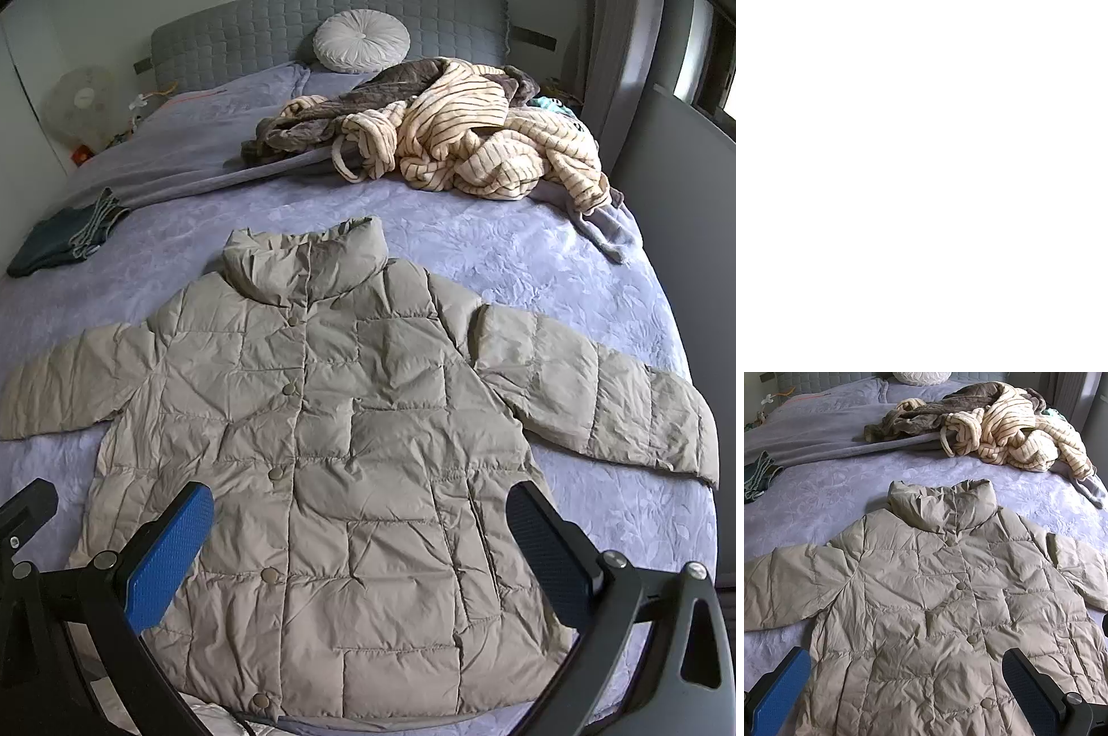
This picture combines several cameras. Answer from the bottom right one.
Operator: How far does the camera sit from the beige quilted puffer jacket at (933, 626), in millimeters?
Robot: around 325 mm
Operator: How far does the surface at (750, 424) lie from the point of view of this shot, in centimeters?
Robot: around 119.8 cm
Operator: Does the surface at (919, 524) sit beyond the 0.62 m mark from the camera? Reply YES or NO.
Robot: NO
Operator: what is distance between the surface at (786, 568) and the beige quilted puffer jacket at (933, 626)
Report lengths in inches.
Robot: around 10.9 in
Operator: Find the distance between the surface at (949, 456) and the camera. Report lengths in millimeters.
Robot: around 636 mm
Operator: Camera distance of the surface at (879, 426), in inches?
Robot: around 25.8 in
